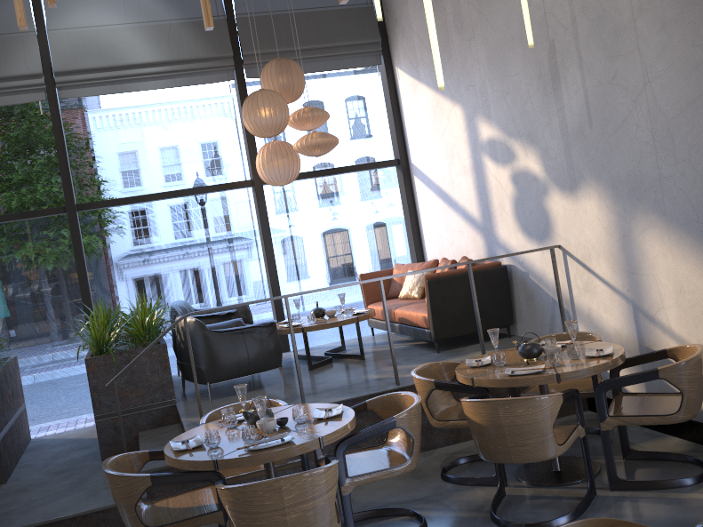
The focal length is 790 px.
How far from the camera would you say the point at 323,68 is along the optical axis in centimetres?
932

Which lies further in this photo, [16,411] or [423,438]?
[16,411]

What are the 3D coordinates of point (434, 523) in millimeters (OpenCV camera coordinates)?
(490, 1536, 4720)

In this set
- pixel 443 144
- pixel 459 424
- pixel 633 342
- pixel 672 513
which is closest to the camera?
pixel 672 513

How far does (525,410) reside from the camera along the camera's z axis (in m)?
4.26

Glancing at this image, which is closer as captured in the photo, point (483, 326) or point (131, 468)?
point (131, 468)

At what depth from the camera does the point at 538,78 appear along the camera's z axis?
6463 millimetres

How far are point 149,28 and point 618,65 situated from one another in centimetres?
541

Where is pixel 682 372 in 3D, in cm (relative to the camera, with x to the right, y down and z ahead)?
(189, 62, 455)

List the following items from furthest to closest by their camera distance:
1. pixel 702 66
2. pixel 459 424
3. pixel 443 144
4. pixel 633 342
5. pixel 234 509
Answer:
pixel 443 144, pixel 633 342, pixel 459 424, pixel 702 66, pixel 234 509

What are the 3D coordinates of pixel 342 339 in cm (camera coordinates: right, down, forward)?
(-10, 82, 855)

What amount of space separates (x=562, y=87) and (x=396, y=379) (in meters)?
2.63

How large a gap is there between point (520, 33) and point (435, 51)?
2427 mm

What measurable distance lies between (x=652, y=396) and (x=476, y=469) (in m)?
1.30

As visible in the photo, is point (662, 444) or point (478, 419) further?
point (662, 444)

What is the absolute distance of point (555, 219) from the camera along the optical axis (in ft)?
21.6

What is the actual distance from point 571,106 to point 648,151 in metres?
0.93

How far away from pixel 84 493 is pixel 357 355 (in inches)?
113

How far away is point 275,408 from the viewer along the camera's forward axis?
5035mm

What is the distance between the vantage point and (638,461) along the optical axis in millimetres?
5185

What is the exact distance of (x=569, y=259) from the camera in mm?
6500

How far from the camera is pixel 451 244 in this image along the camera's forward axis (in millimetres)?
8772

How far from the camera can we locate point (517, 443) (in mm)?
4319
